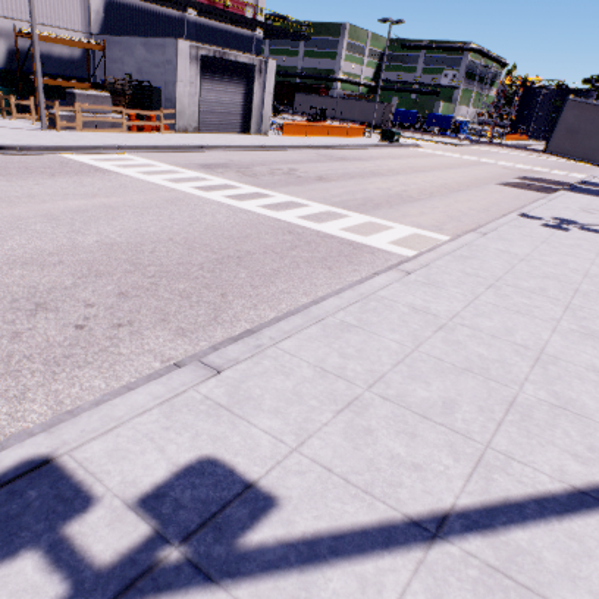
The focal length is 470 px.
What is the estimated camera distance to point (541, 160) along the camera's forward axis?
166 ft

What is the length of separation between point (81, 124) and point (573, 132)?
24.9m

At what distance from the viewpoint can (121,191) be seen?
13.4 metres

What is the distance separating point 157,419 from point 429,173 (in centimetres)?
2568

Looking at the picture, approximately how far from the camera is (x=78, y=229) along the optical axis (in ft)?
31.5

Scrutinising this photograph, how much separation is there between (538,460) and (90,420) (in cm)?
395

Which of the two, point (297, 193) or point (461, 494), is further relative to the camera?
point (297, 193)

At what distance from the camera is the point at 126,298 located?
6845mm

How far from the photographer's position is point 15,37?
87.6 feet

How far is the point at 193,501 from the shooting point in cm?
325

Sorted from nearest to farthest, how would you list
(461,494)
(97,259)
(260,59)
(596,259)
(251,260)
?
(461,494) < (97,259) < (251,260) < (596,259) < (260,59)

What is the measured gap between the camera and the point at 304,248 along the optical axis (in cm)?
1040

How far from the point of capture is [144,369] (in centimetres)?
519

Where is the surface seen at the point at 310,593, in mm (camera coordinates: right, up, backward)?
(61, -1775, -2741)

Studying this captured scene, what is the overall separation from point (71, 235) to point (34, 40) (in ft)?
54.7

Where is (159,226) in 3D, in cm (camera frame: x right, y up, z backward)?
(-319, 162, -1055)

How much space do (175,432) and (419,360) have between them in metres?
3.10

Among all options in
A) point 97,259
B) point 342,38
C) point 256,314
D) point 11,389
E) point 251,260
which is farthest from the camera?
point 342,38

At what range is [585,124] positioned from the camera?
2501 centimetres

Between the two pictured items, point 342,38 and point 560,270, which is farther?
point 342,38

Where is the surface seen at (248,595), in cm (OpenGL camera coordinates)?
(-30, -175, -267)

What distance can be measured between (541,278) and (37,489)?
943 cm
